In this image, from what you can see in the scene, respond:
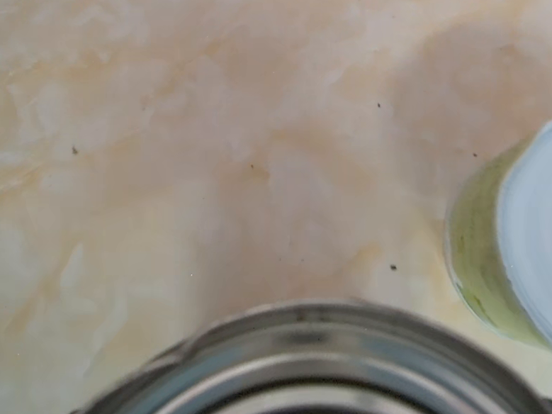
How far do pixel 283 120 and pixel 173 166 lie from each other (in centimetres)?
5.1

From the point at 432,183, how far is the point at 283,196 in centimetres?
6.4

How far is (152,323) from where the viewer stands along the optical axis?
0.204m

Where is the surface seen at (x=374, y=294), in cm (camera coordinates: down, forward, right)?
(3.3, 19.7, 4.1)

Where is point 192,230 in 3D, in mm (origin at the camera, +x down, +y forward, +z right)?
(8, 207, -35)

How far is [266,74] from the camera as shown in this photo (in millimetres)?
211

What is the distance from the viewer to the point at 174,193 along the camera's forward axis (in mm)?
209

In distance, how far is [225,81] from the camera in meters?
0.212

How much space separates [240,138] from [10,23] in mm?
120

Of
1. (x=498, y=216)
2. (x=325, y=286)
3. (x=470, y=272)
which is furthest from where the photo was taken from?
(x=325, y=286)

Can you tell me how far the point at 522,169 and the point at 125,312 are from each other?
0.521ft

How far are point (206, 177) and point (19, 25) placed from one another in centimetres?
11.2

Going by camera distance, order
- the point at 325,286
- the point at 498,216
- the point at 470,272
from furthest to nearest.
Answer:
the point at 325,286, the point at 470,272, the point at 498,216

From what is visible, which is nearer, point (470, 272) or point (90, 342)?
point (470, 272)

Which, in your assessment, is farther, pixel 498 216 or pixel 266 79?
pixel 266 79

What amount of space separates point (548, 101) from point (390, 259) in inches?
3.81

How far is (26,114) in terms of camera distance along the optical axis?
0.717 feet

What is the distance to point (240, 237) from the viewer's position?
20.4 cm

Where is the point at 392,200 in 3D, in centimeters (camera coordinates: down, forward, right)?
(-0.3, 20.0, 5.0)

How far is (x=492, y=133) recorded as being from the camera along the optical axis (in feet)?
0.653

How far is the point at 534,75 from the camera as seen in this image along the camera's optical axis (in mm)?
200

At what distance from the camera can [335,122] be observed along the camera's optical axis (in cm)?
20.6

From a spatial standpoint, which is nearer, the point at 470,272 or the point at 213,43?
the point at 470,272
